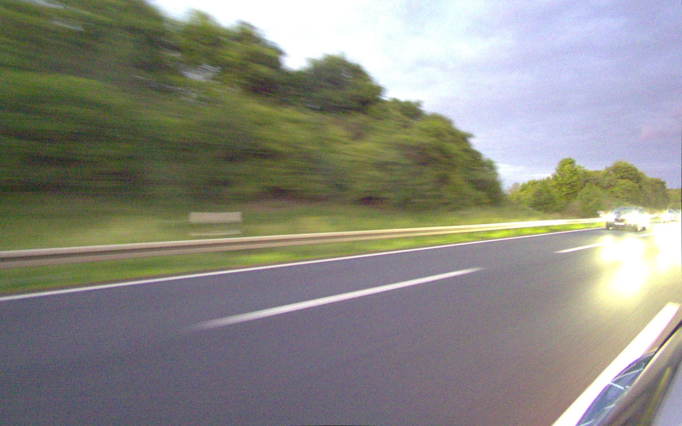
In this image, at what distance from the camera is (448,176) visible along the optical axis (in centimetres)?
2459

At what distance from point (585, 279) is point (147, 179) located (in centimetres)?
1385

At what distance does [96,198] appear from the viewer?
12083 mm

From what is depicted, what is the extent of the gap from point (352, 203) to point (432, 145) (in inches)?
301

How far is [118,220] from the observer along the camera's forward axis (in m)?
11.4

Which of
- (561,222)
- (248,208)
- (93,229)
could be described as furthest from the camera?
(561,222)

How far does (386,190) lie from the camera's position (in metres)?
20.1

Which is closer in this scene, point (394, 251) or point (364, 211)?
point (394, 251)

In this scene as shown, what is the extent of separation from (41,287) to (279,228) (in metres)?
8.21

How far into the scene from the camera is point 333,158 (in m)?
18.0

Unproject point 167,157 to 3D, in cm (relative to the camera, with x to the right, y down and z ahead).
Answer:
(-654, -194, 1367)

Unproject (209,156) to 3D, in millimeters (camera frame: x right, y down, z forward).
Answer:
(-5277, -2085, 14588)

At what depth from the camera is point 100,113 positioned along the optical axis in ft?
39.4

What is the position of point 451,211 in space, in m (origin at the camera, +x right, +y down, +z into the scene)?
(7.70, 0.18, 23.66)

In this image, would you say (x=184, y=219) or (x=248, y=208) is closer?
(x=184, y=219)

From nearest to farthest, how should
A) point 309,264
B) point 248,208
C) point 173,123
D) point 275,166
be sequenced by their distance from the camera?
point 309,264
point 173,123
point 248,208
point 275,166

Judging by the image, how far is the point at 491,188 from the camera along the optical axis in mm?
29997

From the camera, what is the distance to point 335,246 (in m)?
12.9

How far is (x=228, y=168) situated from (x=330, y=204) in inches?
220

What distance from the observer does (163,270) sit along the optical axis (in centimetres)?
836

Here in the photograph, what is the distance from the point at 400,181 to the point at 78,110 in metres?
15.6

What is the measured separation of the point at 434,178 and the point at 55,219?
19.0 m

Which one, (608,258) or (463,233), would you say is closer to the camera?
(608,258)
